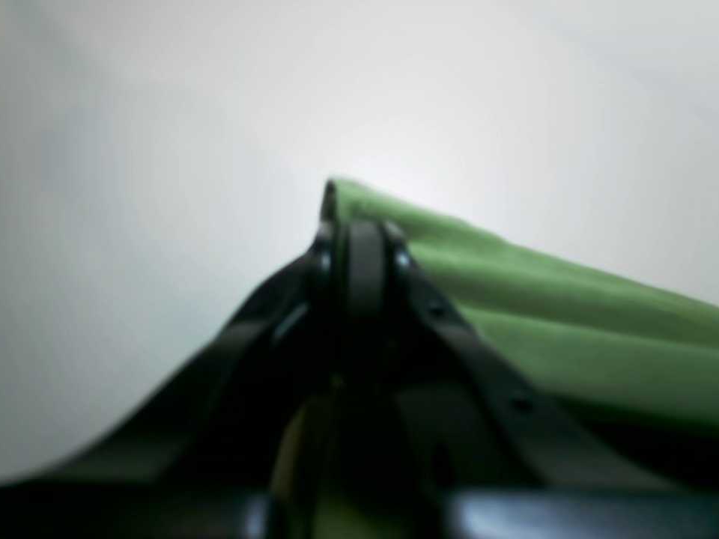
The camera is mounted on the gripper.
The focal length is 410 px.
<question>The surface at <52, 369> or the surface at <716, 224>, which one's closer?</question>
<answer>the surface at <52, 369></answer>
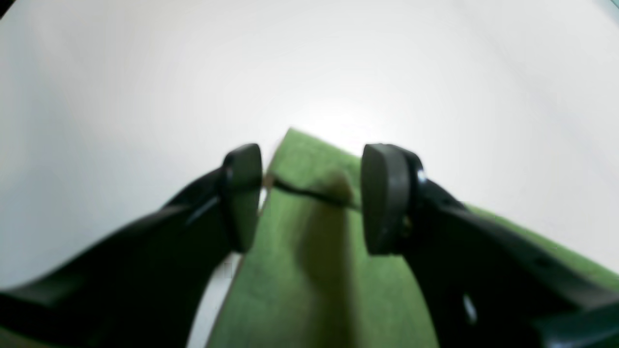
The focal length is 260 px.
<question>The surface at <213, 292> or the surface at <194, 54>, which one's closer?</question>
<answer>the surface at <213, 292></answer>
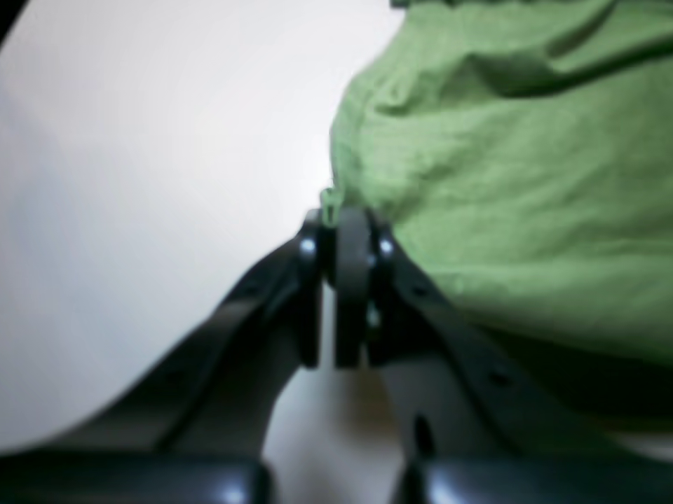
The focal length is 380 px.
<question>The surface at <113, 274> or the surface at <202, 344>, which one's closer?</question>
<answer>the surface at <202, 344></answer>
